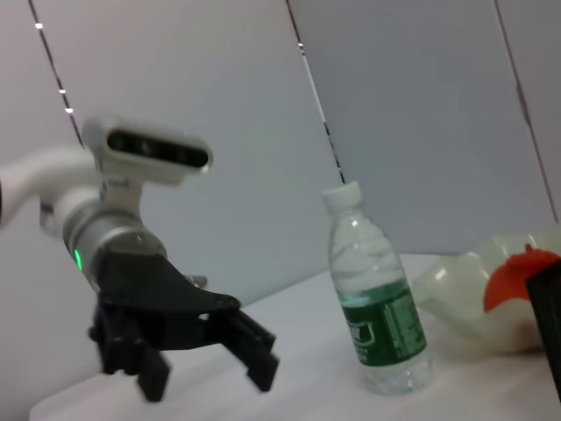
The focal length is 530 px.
distance camera to the plate (inches) ... 21.8
measured distance the bottle near x=381, y=316 to the plate near x=465, y=297 (inches) ... 6.3
the bottle major axis length (inches) ... 7.1
the bottle breadth (inches) ... 2.3
